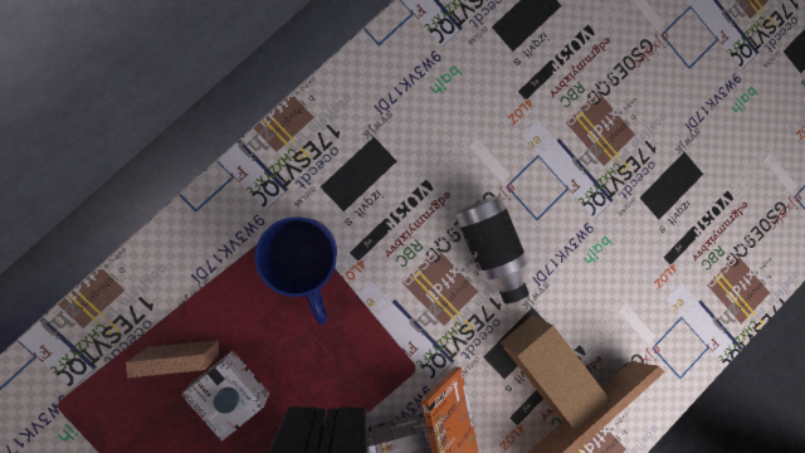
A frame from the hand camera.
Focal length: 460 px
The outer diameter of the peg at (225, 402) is 2.3 cm.
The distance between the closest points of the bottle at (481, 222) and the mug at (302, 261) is 13.3 cm.
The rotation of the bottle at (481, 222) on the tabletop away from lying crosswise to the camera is 67 degrees.
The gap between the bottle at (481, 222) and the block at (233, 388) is 26.3 cm.
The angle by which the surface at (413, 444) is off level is 0 degrees.
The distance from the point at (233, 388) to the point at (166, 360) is 6.8 cm.
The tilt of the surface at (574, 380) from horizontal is 0 degrees.
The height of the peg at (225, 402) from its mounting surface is 0.9 cm.
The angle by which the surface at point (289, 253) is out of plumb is 90 degrees.
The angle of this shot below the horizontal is 82 degrees.
